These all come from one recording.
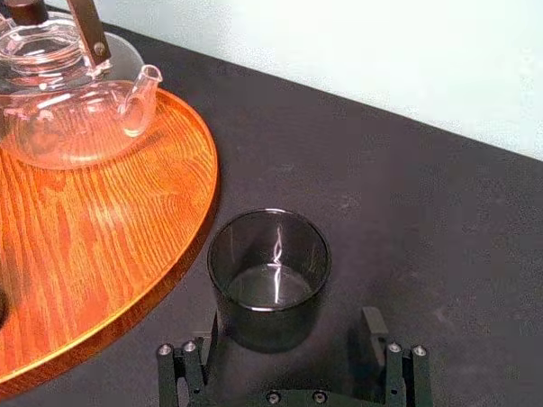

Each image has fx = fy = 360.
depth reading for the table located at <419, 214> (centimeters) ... 28
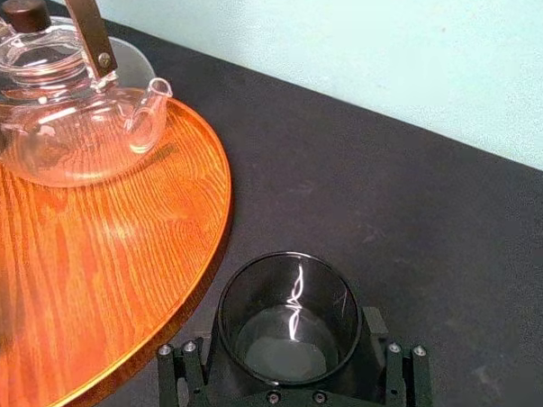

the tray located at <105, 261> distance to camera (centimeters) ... 25
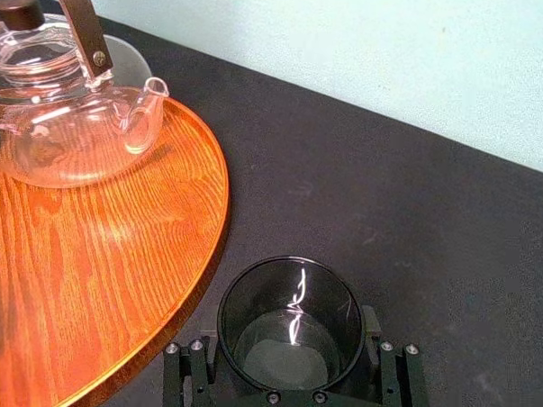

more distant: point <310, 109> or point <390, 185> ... point <310, 109>
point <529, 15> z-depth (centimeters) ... 25
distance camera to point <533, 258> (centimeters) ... 24
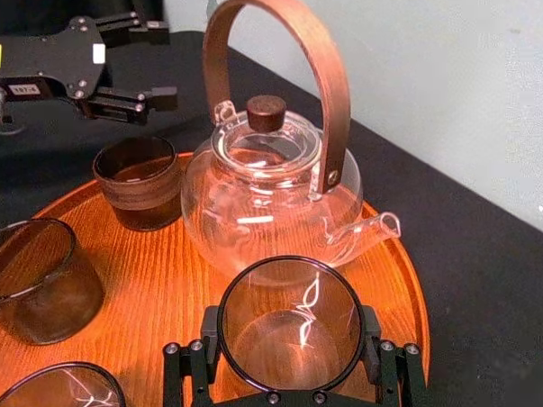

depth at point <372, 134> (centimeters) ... 44
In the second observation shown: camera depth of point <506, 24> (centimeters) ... 26
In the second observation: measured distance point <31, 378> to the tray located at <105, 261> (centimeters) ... 8
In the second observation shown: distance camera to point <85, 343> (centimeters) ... 21
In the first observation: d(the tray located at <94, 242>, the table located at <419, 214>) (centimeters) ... 25
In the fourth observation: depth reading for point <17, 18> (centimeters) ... 79
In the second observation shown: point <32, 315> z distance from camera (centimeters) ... 22
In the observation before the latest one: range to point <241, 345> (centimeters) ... 19
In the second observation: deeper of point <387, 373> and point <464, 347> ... point <464, 347>
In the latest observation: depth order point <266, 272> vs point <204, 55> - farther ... point <204, 55>
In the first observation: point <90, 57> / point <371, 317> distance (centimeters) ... 26
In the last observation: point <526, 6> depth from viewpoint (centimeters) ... 26
